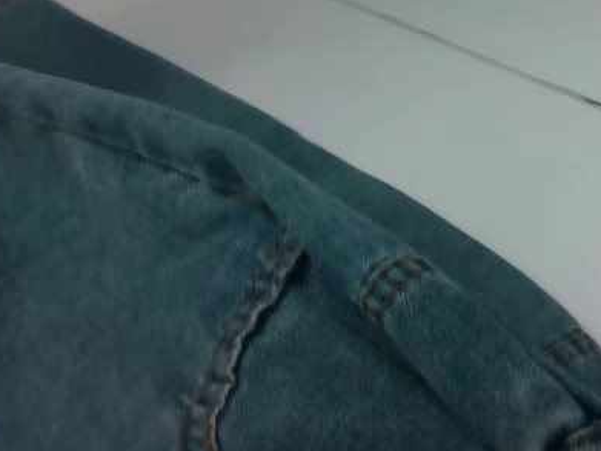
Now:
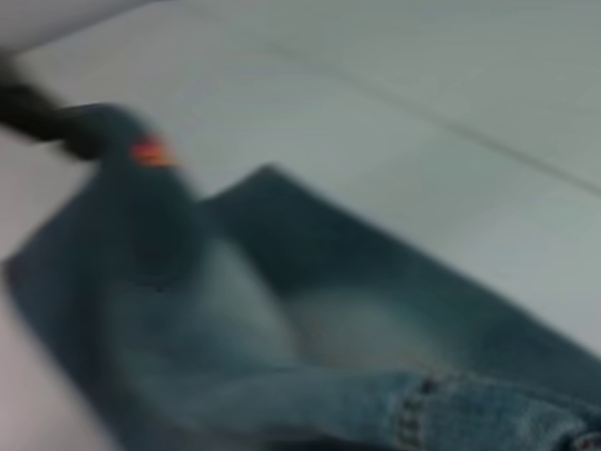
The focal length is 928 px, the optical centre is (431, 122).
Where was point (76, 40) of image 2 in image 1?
out of view
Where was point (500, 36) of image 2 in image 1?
out of view
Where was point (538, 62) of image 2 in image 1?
out of view
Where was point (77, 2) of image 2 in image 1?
out of view
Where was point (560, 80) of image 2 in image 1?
out of view
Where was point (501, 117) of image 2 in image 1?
out of view
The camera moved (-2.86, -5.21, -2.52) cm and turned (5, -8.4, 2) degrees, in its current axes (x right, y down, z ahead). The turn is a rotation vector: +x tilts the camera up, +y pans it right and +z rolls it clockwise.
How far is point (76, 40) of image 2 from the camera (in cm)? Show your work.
Match in image 1: out of view, so can't triangulate
Estimated depth ~ 89.0 cm
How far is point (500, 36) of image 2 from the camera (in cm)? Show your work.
Match in image 1: out of view, so can't triangulate
Estimated depth ~ 75.7 cm
